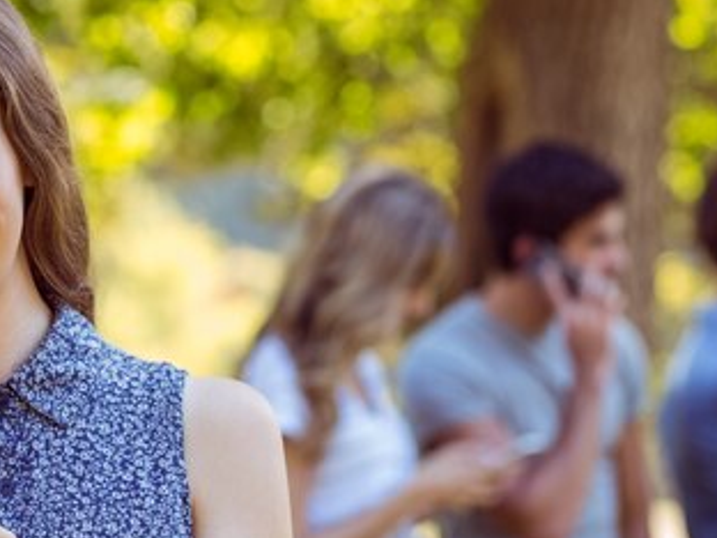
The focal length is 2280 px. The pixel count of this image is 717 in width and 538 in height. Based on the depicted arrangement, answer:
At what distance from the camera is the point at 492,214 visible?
217 inches

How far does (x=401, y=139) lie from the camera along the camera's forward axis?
16.6 metres

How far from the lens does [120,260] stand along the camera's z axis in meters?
47.0

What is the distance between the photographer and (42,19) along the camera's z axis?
10047mm

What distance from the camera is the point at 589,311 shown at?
5235 mm

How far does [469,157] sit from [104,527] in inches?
221

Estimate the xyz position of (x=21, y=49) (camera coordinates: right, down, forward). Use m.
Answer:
(-0.38, -0.25, 2.58)

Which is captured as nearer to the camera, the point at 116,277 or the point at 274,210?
the point at 274,210

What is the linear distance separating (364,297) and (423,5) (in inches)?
336

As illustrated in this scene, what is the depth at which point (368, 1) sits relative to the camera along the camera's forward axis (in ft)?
43.8

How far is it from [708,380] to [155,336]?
4210 centimetres

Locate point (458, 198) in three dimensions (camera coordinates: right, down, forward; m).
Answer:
(0.35, -0.25, 8.06)

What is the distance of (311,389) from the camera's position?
4915mm

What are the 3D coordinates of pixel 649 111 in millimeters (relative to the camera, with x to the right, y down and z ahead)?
(958, -518, 7585)

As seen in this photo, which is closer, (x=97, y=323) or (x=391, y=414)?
(x=97, y=323)

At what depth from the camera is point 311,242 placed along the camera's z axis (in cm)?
522

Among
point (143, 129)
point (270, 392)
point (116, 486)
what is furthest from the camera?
point (143, 129)

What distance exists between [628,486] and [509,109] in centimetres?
237

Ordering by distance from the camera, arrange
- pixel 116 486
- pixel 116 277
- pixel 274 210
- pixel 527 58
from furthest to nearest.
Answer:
pixel 116 277, pixel 274 210, pixel 527 58, pixel 116 486

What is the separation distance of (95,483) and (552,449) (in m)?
2.78

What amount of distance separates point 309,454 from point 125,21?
278 inches

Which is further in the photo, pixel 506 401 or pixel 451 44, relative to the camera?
pixel 451 44

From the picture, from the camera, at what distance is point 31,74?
8.44ft
